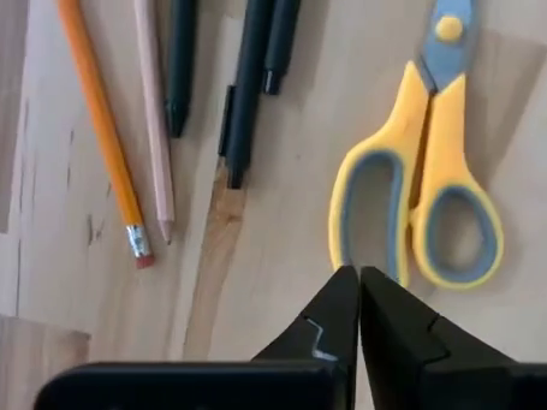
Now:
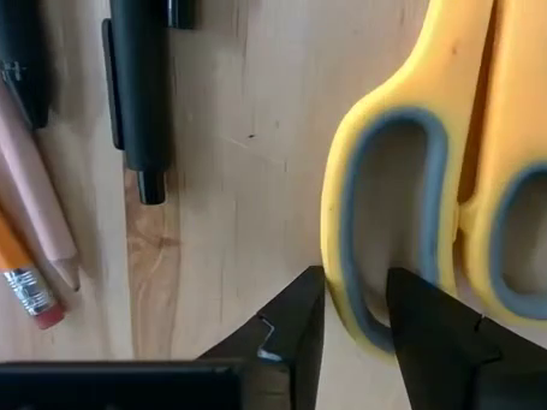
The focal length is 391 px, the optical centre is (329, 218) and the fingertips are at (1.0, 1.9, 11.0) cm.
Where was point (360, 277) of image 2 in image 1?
[348, 253]
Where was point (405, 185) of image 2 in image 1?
[381, 197]
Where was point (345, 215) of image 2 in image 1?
[344, 212]
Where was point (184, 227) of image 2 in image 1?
[246, 210]
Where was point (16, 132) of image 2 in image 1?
[161, 139]
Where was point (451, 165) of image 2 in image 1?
[405, 185]
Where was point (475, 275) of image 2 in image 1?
[418, 253]
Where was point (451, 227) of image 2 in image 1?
[405, 222]
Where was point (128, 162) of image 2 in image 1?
[224, 163]
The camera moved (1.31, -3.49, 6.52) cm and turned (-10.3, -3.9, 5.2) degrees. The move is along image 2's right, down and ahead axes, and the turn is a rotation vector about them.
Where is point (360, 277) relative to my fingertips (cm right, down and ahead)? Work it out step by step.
Same point in image 1: (348, 253)
Lens distortion: small
Corrected for the turn = (348, 253) rotated by (10.3, 3.9, -5.2) degrees = (375, 179)
Parallax in y = 179 − 277 = -98 px
Pixels from centre = 179 − 218 = -39 px
Depth = (focal length × move down − pixels from centre × move ahead) ÷ parallax = (391 × (-3.49) − (-39) × 6.52) ÷ (-98) = (-1364.59 − (-254.28)) ÷ (-98) = -1110.31 ÷ (-98) = 11.3 cm
Right of the camera = (x − centre x) × depth ÷ focal length = (360 − 329) × 11.3 ÷ 391 = 0.9 cm
Down from the camera = (y − centre y) × depth ÷ focal length = (277 − 218) × 11.3 ÷ 391 = 1.7 cm
From the fingertips = (right, down, depth) − fingertips = (0.9, 1.7, 11.3) − (1.0, 1.9, 11.0) = (-0.1, -0.2, 0.3) cm
Between the fingers? yes
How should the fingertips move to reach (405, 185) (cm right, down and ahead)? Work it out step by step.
Same point in image 1: (381, 197)
Lens distortion: small
Corrected for the turn = (381, 197) rotated by (10.3, 3.9, -5.2) degrees = (405, 118)
Parallax in y = 118 − 185 = -67 px
Pixels from centre = 118 − 218 = -100 px
Depth = (focal length × move down − pixels from centre × move ahead) ÷ parallax = (391 × (-3.49) − (-100) × 6.52) ÷ (-67) = (-1364.59 − (-652)) ÷ (-67) = -712.59 ÷ (-67) = 10.6 cm
Right of the camera = (x − centre x) × depth ÷ focal length = (405 − 329) × 10.6 ÷ 391 = 2.1 cm
Down from the camera = (y − centre y) × depth ÷ focal length = (185 − 218) × 10.6 ÷ 391 = -0.9 cm
From the fingertips = (right, down, depth) − fingertips = (2.1, -0.9, 10.6) − (1.0, 1.9, 11.0) = (1.1, -2.8, -0.4) cm
Between the fingers? no
